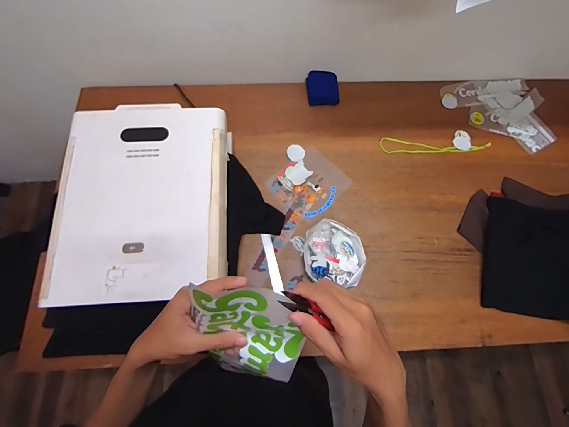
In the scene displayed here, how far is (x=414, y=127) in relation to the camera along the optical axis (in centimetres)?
100.0

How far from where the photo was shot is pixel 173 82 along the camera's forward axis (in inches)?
40.72

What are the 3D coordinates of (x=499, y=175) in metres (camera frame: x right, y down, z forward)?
(0.710, -0.124, 0.950)

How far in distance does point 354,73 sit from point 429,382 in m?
1.504

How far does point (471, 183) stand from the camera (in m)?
0.942

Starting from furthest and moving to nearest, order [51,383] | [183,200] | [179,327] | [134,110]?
1. [51,383]
2. [134,110]
3. [183,200]
4. [179,327]

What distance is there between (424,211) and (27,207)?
79.19 inches

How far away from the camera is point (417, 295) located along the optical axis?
830 mm

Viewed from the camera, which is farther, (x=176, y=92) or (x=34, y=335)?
(x=176, y=92)

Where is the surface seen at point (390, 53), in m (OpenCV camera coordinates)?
(0.369, -0.557, 0.998)

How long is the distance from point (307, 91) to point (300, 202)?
419 mm

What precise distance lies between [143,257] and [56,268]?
195mm

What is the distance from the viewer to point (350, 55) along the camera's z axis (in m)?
0.988

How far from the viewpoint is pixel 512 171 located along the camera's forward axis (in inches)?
37.85

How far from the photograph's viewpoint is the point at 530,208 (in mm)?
873

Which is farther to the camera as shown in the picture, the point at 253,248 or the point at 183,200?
the point at 253,248

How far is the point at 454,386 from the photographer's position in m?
1.444

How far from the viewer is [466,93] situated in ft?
3.478

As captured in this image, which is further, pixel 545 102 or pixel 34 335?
pixel 545 102

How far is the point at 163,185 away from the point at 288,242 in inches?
14.84

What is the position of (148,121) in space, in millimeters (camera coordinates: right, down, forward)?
(-364, -246, 771)

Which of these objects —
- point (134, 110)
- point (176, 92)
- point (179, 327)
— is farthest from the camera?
point (176, 92)

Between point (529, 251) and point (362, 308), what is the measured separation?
884mm
